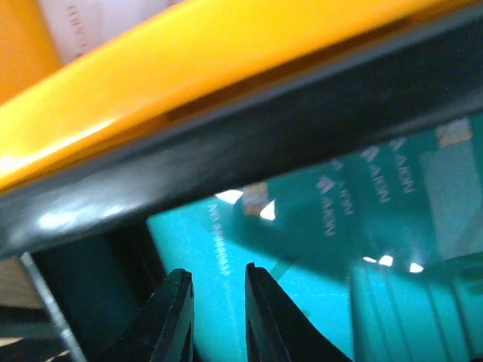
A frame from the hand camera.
What is the distance that the fingertips are from the white credit card? ~97 millimetres
